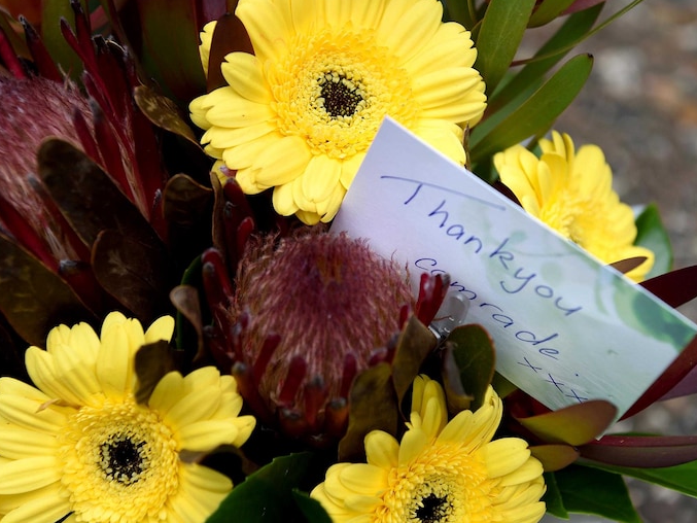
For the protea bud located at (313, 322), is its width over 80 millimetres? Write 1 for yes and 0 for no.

0

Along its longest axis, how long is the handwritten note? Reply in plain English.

End to end, the handwritten note spans about 102 millimetres.

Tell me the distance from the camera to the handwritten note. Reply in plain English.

The camera's distance to the handwritten note comes out to 378 millimetres.

